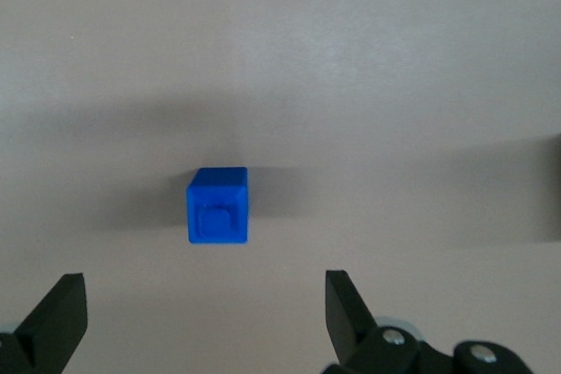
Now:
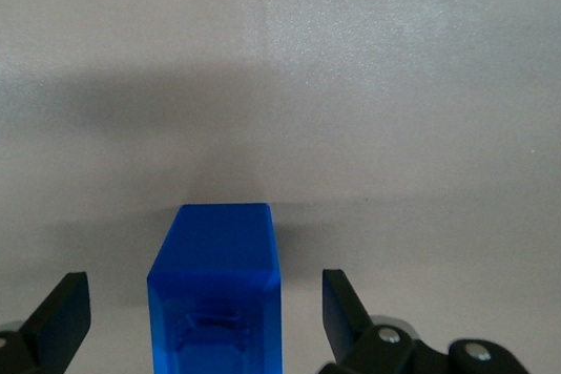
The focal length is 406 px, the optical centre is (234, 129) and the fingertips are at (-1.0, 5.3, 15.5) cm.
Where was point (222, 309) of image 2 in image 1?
[220, 203]
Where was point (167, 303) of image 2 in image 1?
[195, 199]
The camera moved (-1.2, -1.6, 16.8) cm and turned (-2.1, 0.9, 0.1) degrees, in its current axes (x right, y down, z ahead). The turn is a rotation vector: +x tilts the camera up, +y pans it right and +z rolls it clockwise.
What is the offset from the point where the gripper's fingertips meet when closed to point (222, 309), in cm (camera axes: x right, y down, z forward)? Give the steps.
Match in image 1: (220, 203)
Lens distortion: small
Without the rotation = (220, 203) rotated by (2.1, -0.9, -0.1) degrees = (214, 188)
Shift in y = 188 − 309 = -121 px
Pixels from centre = 188 − 129 = 59 px
Depth = (focal length × move down − pixels from centre × move ahead) / shift = (406 × (-1.6) − 59 × 16.8) / (-121) = (-649.6 − 991.2) / (-121) = -1640.8 / (-121) = 13.6 cm
Right of the camera = (x − centre x) × depth / focal length = (222 − 234) × 13.6 / 406 = -0.4 cm
Down from the camera = (y − centre y) × depth / focal length = (309 − 129) × 13.6 / 406 = 6.0 cm
Offset = (right, down, depth) − fingertips = (-0.4, 6.0, 13.6) − (-1.0, 5.3, 15.5) = (0.6, 0.7, -1.9) cm
Would closing now pinch that exact spot? yes
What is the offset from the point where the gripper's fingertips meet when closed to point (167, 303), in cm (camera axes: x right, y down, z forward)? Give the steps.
Match in image 1: (195, 199)
Lens distortion: small
Without the rotation = (195, 199) rotated by (2.1, -0.9, -0.1) degrees = (189, 184)
Shift in y = 184 − 303 = -119 px
Pixels from centre = 184 − 129 = 55 px
Depth = (focal length × move down − pixels from centre × move ahead) / shift = (406 × (-1.6) − 55 × 16.8) / (-119) = (-649.6 − 924) / (-119) = -1573.6 / (-119) = 13.2 cm
Right of the camera = (x − centre x) × depth / focal length = (167 − 234) × 13.2 / 406 = -2.2 cm
Down from the camera = (y − centre y) × depth / focal length = (303 − 129) × 13.2 / 406 = 5.7 cm
Offset = (right, down, depth) − fingertips = (-2.2, 5.7, 13.2) − (-1.0, 5.3, 15.5) = (-1.2, 0.4, -2.3) cm
Would closing now pinch that exact spot? yes
